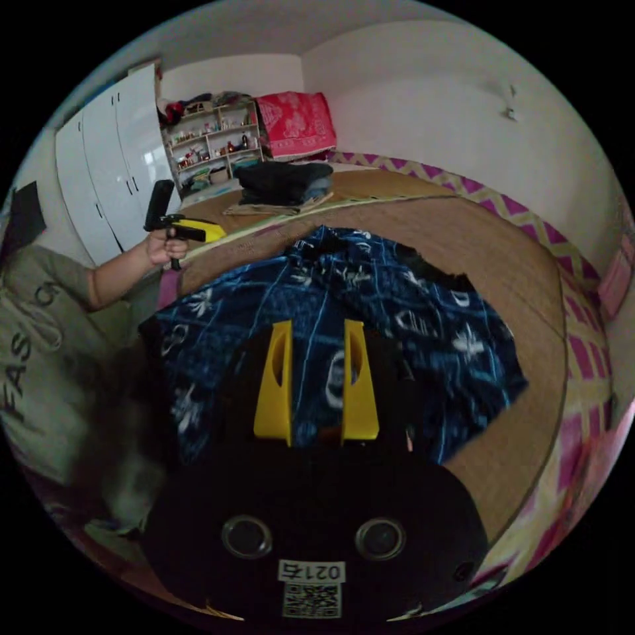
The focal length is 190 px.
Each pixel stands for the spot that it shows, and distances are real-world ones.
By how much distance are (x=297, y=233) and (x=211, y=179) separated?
301.4 centimetres

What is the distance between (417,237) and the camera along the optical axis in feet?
2.039

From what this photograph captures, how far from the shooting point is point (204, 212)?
3.367ft

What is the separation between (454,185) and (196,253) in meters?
2.400

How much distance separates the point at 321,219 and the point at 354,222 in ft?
0.460

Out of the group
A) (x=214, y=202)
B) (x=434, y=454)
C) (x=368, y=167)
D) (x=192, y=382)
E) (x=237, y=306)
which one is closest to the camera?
(x=434, y=454)

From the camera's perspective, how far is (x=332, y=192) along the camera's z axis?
0.960 m

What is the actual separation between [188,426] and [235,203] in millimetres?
1286

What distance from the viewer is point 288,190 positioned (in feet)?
2.320

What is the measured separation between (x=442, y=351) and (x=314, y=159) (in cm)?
353.0

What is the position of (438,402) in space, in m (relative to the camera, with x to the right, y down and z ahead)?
(0.222, 0.143, 0.271)

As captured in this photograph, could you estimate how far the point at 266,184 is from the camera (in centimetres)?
70.5

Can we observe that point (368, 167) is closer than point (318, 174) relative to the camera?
No

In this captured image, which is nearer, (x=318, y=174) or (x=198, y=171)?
(x=318, y=174)

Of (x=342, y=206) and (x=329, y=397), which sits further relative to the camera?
(x=342, y=206)

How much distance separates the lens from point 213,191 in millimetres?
1688

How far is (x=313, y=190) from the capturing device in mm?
758

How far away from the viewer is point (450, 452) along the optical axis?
216 mm

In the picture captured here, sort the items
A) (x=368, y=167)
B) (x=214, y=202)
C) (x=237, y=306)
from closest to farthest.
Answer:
(x=237, y=306)
(x=214, y=202)
(x=368, y=167)

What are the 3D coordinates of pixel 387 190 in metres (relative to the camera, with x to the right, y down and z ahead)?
(0.529, -0.949, 1.085)

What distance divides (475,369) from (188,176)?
3.798m

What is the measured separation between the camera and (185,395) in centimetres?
29.7

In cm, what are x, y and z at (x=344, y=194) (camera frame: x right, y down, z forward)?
(18.1, -77.3, 97.2)
